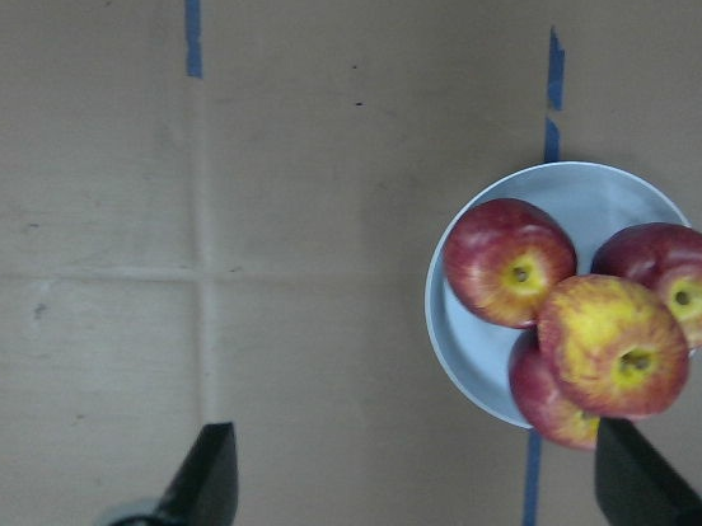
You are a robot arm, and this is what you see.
Operator: the yellow-streaked apple seen at column 506, row 252 less than 40 cm from the end effector fingertips
A) No
B) Yes
Robot: B
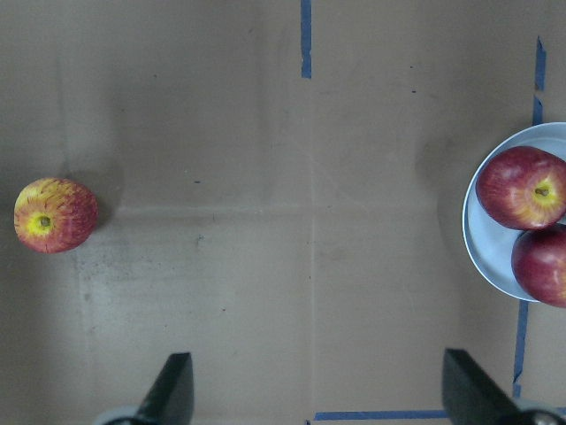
Operator: the yellow-streaked apple seen at column 56, row 210 less than 46 cm from the end effector fingertips
A) Yes
B) No
Robot: A
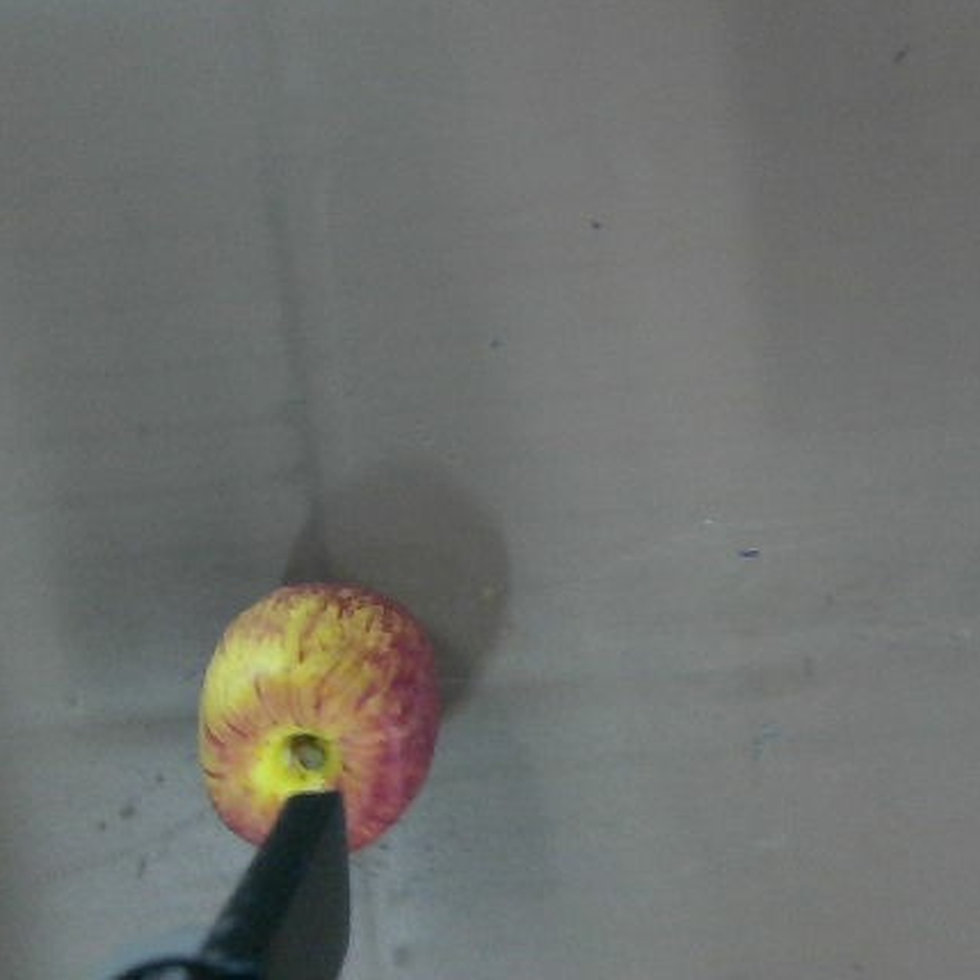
Operator: the yellow-streaked apple seen at column 318, row 700 less than 11 cm from the end effector fingertips
A) No
B) Yes
Robot: A
